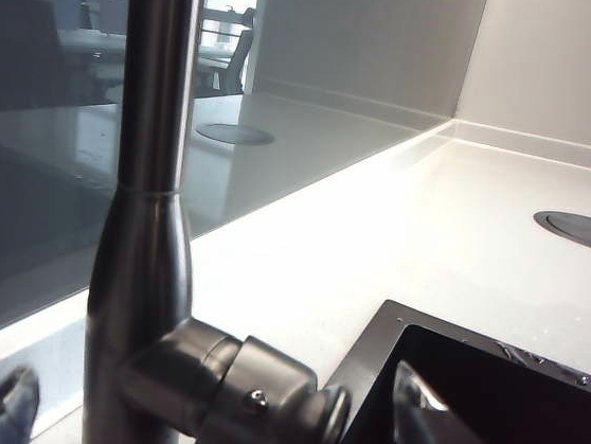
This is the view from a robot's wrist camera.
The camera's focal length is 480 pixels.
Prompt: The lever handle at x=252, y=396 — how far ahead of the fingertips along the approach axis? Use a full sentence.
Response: Moving straight along its axis, the tool tip reaches the level of the lever handle at x=252, y=396 after 4.1 cm.

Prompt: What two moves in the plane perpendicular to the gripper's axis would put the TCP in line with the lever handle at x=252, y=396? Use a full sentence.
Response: To line the gripper up with the lever handle at x=252, y=396 in its own frame, it should move 0.6 cm right and 5.6 cm down.

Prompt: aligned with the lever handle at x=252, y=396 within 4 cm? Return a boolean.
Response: false

